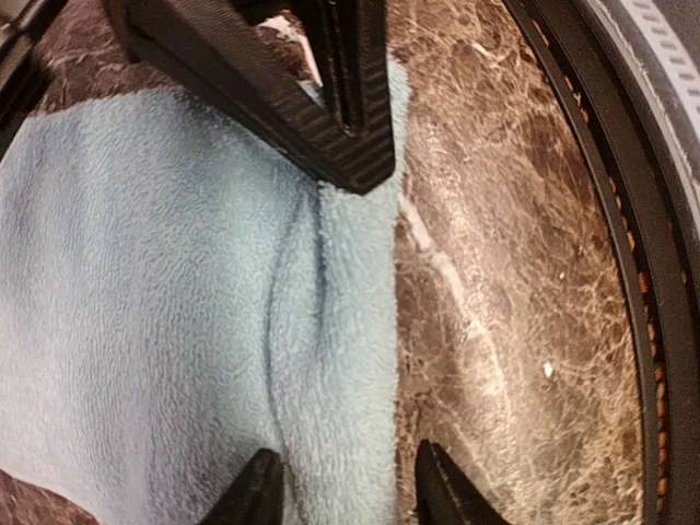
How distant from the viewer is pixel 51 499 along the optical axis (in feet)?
0.362

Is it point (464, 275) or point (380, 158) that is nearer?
point (380, 158)

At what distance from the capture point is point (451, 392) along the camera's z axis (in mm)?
115

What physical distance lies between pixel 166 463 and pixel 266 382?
0.159ft

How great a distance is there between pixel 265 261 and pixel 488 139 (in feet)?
0.305

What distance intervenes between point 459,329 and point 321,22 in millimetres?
105

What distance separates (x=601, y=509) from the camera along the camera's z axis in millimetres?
103

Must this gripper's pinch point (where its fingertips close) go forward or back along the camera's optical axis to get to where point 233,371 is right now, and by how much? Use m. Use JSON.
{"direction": "forward", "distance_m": 0.017}

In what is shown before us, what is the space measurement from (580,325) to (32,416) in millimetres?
217

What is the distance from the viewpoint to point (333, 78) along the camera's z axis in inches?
3.70

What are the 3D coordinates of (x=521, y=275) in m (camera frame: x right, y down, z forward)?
(0.063, 0.004, 0.120)

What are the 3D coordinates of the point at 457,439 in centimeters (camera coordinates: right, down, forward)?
(3.9, 5.9, 11.2)

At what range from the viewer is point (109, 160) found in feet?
0.400

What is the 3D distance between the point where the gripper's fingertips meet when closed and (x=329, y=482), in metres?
0.015

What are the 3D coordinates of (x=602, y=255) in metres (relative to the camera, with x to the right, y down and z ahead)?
(0.100, -0.003, 0.120)

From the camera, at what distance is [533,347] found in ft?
0.381

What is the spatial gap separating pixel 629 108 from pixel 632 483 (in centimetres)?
16.7

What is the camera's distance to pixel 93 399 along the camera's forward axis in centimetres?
11.0

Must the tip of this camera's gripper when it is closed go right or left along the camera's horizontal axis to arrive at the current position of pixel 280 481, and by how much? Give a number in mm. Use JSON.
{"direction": "left", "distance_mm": 20}

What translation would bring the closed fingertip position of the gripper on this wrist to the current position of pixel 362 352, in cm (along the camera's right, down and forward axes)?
(0.4, -2.9, 1.0)

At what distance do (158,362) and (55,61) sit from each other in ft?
0.608

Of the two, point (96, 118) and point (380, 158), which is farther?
point (96, 118)

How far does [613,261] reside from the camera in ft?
0.392

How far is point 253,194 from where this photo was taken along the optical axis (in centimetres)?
12.0
